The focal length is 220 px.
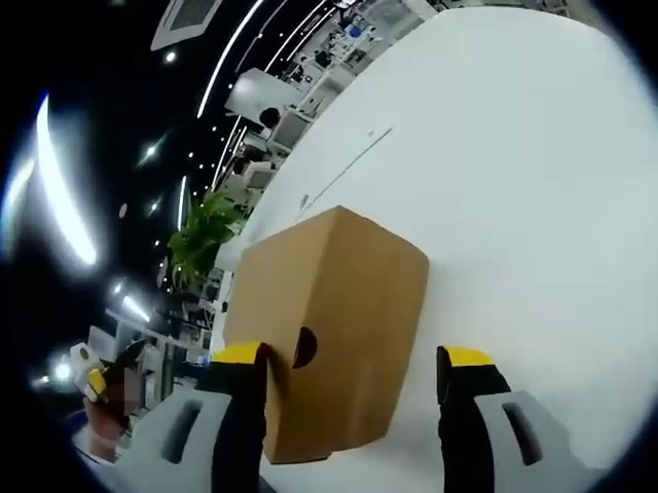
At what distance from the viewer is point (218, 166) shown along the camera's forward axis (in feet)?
16.546

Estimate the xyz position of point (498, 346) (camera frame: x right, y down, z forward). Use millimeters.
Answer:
(92, 58, 96)

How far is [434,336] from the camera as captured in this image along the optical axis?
0.135 m

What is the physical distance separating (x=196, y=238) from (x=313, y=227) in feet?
2.323

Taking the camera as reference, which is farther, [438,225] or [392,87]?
[392,87]

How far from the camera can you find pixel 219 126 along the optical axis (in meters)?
4.368

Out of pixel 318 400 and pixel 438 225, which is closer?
pixel 318 400

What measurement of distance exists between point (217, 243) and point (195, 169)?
5.433m

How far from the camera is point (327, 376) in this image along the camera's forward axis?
3.98 inches

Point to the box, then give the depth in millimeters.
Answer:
(344, 308), 112 millimeters

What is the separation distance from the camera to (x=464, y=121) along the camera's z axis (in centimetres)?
17.4

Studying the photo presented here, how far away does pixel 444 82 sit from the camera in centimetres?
21.7

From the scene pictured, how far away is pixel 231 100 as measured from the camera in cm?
400.6

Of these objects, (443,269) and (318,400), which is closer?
(318,400)

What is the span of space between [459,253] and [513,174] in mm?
78

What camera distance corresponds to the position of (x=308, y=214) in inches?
16.50

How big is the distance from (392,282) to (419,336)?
0.051 m

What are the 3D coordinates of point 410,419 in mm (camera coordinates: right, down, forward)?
(49, 123, 117)
